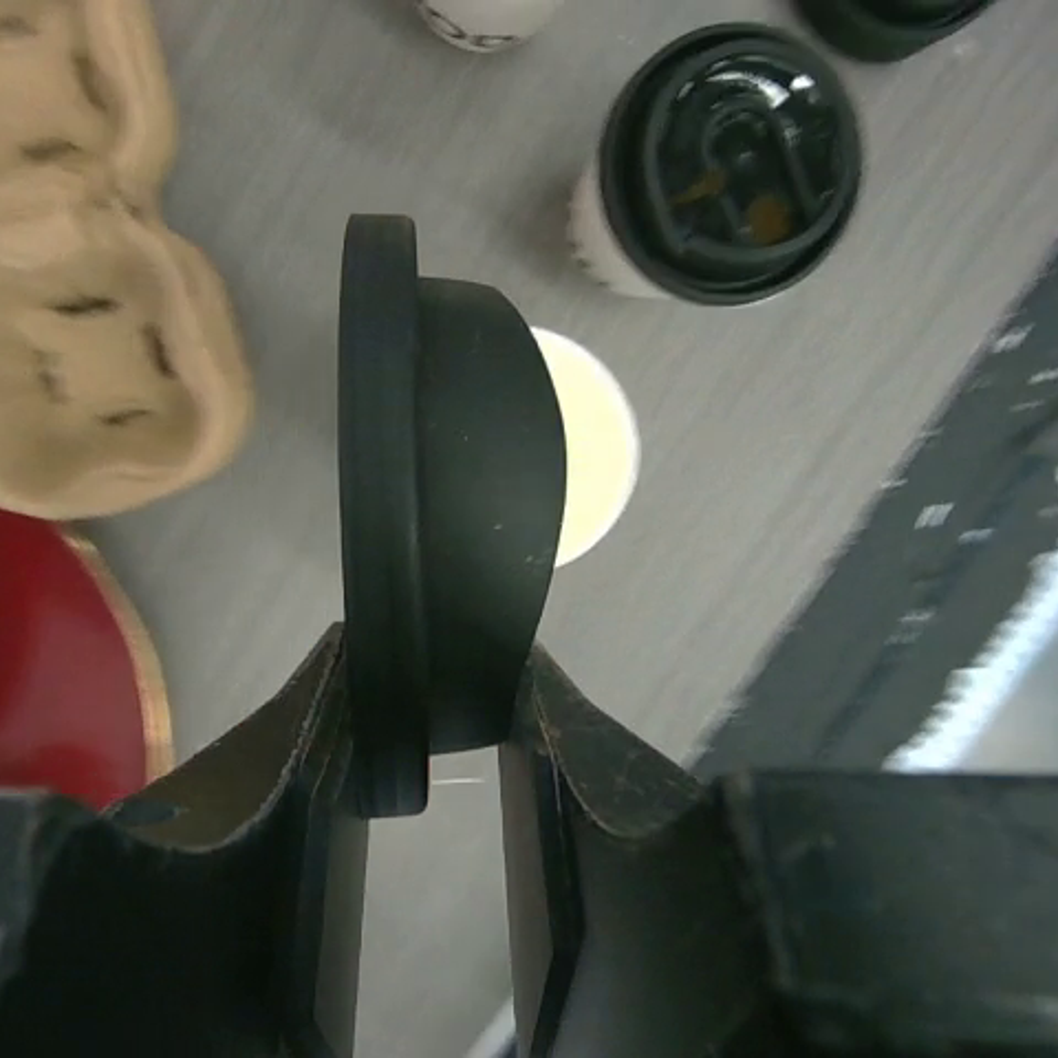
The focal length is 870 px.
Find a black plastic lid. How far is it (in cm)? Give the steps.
Position in the image: (730, 142)
Edge pixels: (634, 261), (827, 68)
Apparent span = sqrt((827 - 634)^2 + (261 - 68)^2) = 273 px
Physical span: about 8.6 cm
Distance from the camera = focal length * physical span / apparent span = 870 * 8.6 / 273 = 27.4 cm
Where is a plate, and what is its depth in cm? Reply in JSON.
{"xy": [76, 710], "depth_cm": 40.9}
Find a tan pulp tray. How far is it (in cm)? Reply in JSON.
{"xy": [76, 336], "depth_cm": 34.9}
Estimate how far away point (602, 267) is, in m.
0.367
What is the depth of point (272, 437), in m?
0.401
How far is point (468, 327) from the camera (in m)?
0.108
